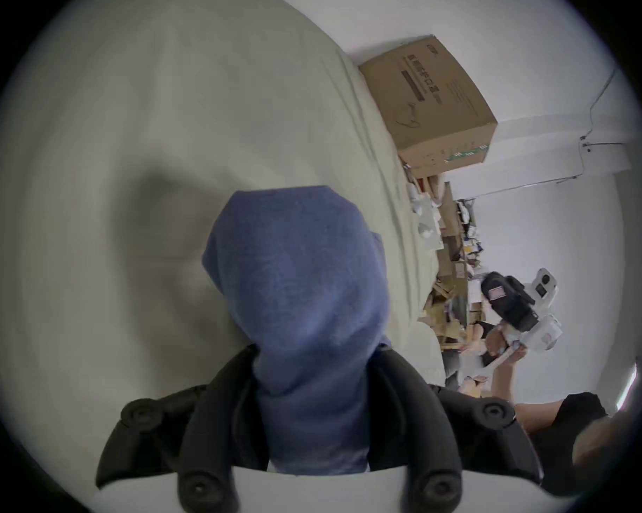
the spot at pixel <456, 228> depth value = 1557 mm
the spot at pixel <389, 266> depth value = 360 mm
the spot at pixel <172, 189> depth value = 93 mm
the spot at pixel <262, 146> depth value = 153 mm
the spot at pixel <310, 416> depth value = 63 mm
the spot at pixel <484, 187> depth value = 2366 mm
